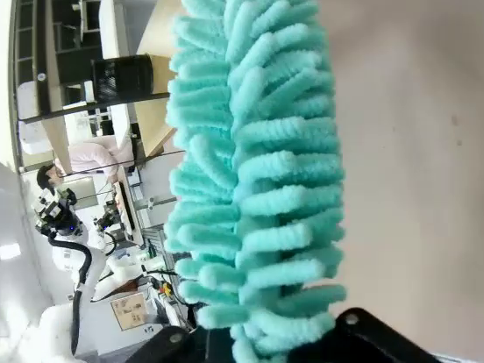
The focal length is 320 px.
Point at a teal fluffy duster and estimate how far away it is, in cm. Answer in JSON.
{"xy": [256, 216], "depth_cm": 10.7}
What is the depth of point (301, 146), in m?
0.111
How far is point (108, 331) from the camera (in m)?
5.088
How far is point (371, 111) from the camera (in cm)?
34.9
